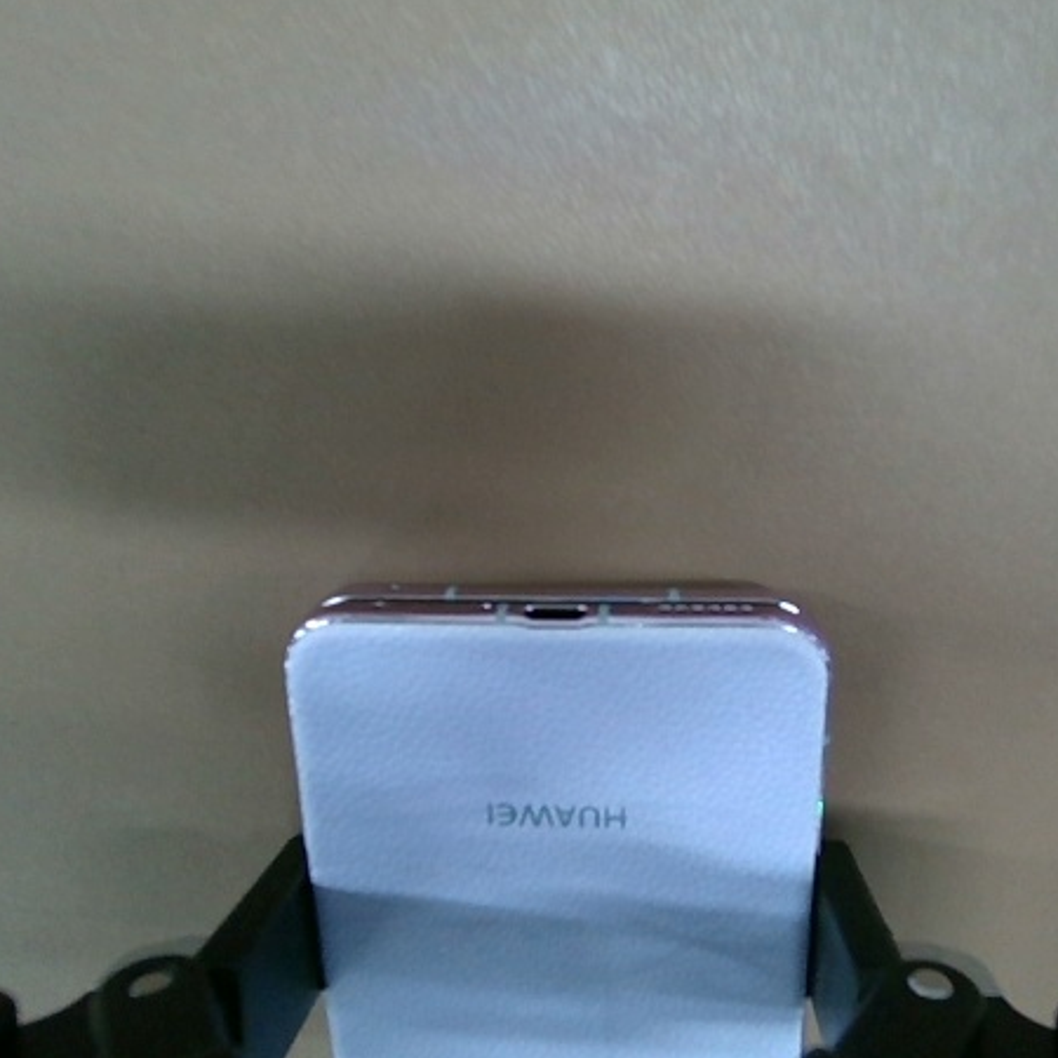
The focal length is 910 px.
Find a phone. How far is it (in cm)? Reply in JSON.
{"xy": [563, 781], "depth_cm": 12.4}
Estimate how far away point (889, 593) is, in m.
0.133
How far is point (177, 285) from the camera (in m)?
0.117
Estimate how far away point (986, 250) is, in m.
0.119
